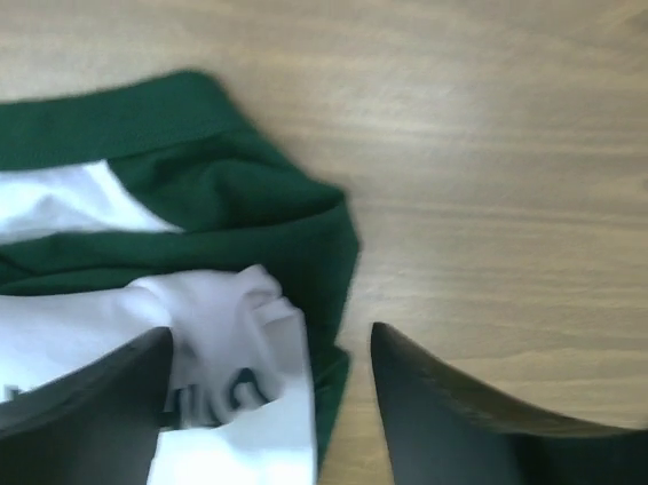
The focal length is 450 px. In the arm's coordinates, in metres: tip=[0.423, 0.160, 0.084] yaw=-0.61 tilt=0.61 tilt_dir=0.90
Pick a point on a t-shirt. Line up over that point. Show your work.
T-shirt: pixel (227, 320)
Spot straight below the gripper: (270, 325)
Gap right in the image: about -0.014 m
Gap up in the image: about 0.003 m
Image right, in the arm's axes = (cos(yaw), sin(yaw)) = (cos(-0.61), sin(-0.61)) = (0.820, -0.573)
Image up, in the arm's axes = (-sin(yaw), cos(yaw)) = (0.573, 0.820)
Move = gap right * image right + gap up * image up = -0.014 * (0.820, -0.573) + 0.003 * (0.573, 0.820) = (-0.010, 0.010) m
New position = tip + move = (0.423, 0.160) + (-0.010, 0.010) = (0.413, 0.170) m
Distance to move = sqrt((-0.010)^2 + 0.010^2) = 0.014 m
Lined up before the move (within 0.02 m)? 0.014 < 0.02, so yes
